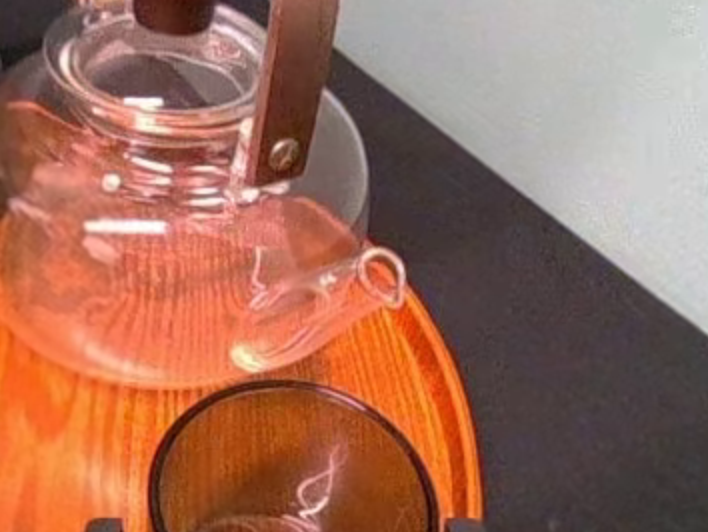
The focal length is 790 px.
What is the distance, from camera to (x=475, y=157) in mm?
440

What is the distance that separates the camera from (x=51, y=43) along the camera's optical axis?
0.811 feet

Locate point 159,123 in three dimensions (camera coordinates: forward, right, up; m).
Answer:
(0.227, -0.057, 0.042)

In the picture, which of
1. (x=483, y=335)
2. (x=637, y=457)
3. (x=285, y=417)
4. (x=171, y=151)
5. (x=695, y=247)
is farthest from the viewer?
(x=695, y=247)

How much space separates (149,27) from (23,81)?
0.05m

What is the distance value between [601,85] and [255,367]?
22.6 cm

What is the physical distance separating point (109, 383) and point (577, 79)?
0.851 feet

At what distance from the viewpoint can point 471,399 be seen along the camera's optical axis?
29.7 centimetres

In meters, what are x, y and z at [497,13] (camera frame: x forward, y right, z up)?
(0.416, 0.071, 0.128)

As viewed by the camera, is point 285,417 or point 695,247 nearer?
point 285,417

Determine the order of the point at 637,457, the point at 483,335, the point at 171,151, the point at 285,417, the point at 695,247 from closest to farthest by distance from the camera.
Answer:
the point at 285,417 → the point at 171,151 → the point at 637,457 → the point at 483,335 → the point at 695,247

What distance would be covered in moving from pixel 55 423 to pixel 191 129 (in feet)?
0.34

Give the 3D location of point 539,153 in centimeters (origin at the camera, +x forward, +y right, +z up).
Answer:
(41.5, 9.2, 5.7)

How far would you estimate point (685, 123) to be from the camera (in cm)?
35.2

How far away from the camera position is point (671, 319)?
0.36 meters

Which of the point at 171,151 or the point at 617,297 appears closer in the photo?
the point at 171,151

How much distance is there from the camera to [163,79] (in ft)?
0.78

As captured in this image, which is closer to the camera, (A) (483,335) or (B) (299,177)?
(B) (299,177)

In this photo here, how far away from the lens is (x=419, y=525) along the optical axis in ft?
0.59

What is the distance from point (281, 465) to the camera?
0.21m

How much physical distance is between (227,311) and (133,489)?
0.203ft

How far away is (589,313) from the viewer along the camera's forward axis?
0.35 m

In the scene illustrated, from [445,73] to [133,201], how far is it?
27.0 cm
